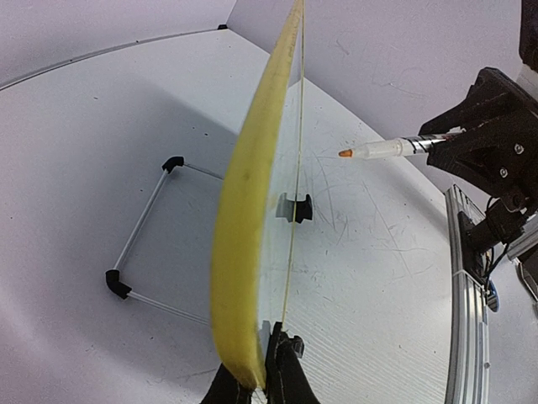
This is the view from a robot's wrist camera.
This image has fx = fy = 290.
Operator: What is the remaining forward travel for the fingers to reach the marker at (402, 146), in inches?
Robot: That'd be 3.0 in.
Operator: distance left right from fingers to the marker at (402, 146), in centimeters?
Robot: 7.5 cm to the right.
